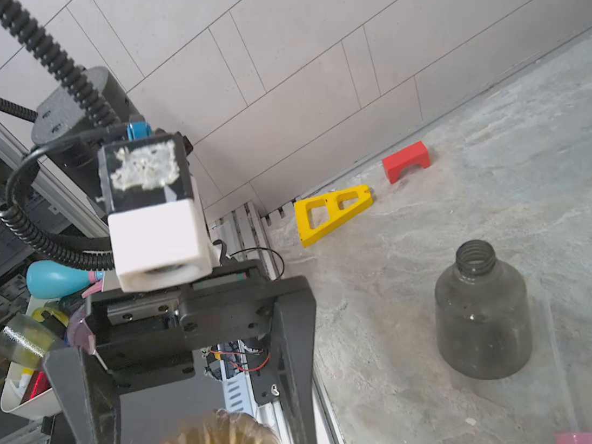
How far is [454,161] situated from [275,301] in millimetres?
506

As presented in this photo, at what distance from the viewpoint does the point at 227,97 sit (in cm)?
65.1

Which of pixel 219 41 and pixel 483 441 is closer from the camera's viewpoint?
pixel 483 441

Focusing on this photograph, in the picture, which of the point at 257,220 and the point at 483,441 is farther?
the point at 257,220

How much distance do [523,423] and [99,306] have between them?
15.87 inches

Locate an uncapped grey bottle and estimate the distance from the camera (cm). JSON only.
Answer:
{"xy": [483, 315], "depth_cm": 35.1}

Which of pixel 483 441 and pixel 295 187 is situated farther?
pixel 295 187

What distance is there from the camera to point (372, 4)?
646mm

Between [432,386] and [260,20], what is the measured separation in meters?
0.54

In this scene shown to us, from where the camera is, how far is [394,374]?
448 millimetres

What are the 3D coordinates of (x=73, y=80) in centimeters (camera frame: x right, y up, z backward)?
(-8.7, 5.2, -13.6)

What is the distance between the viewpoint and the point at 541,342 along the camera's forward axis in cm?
42.2

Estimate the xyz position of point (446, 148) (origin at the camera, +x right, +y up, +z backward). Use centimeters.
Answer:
(22.4, 10.0, -65.1)

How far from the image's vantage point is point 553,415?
0.38 metres

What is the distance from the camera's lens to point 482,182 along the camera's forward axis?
22.97 inches

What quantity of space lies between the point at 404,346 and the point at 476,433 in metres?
0.11

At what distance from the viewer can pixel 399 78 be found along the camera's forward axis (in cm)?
72.6

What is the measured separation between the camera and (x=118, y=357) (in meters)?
0.19
